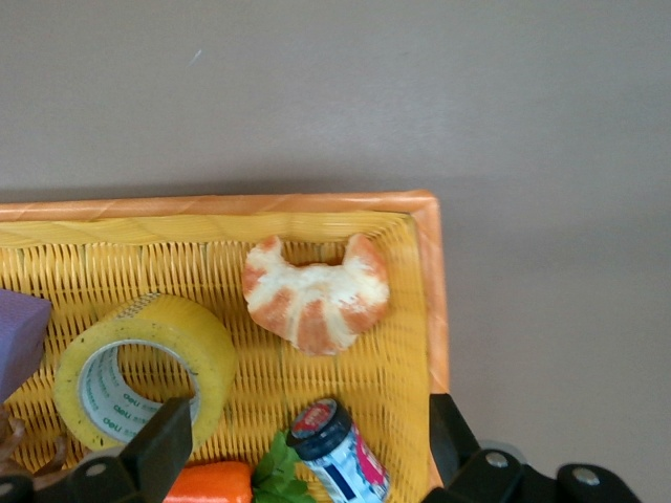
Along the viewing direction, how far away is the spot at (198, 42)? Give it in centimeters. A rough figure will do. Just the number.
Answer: 28
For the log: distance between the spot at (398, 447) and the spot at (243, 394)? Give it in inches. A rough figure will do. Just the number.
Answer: 5
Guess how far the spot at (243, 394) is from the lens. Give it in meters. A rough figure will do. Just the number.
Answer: 0.33
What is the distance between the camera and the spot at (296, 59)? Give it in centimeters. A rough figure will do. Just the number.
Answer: 28
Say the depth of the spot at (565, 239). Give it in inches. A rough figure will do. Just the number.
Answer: 12
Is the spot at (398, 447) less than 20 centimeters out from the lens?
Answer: No.
